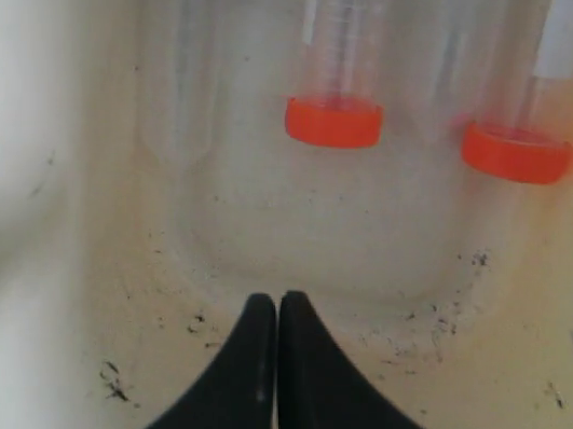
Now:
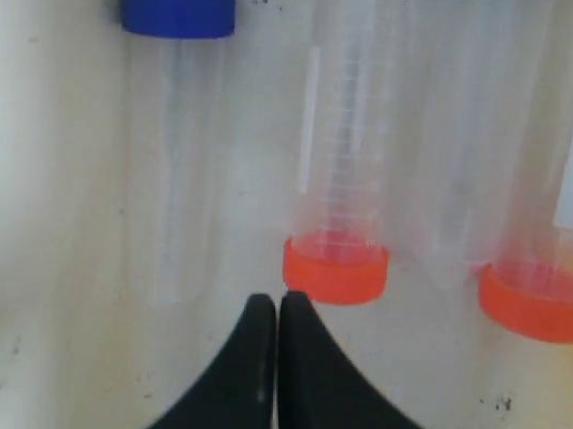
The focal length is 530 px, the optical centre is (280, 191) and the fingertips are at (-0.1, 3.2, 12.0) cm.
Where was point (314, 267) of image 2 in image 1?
[317, 113]
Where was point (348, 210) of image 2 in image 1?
[349, 58]
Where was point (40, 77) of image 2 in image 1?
out of view
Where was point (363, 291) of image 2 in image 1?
[360, 136]
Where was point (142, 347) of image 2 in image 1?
[154, 205]
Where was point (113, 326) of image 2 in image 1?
[128, 180]
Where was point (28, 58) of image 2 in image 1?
out of view
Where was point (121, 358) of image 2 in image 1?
[134, 213]
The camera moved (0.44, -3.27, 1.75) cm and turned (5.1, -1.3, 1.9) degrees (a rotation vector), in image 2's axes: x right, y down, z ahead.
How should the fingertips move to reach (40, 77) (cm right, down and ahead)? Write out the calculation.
In image 1: out of view, so can't triangulate
Depth by eye ≈ 13.9 cm
Right of the camera = (x − centre x) × depth / focal length = (40 − 280) × 13.9 / 530 = -6.3 cm
Down from the camera = (y − centre y) × depth / focal length = (77 − 191) × 13.9 / 530 = -3.0 cm
From the fingertips = (right, down, depth) − fingertips = (-6.3, -3.0, 13.9) − (-0.1, 3.2, 12.0) = (-6.2, -6.2, 1.9) cm
Between the fingers? no
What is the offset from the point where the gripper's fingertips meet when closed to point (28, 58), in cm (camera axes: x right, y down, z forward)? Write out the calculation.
In image 1: out of view, so can't triangulate
Depth by eye ≈ 13.3 cm
Right of the camera = (x − centre x) × depth / focal length = (28 − 280) × 13.3 / 530 = -6.3 cm
Down from the camera = (y − centre y) × depth / focal length = (58 − 191) × 13.3 / 530 = -3.3 cm
From the fingertips = (right, down, depth) − fingertips = (-6.3, -3.3, 13.3) − (-0.1, 3.2, 12.0) = (-6.2, -6.5, 1.3) cm
Between the fingers? no
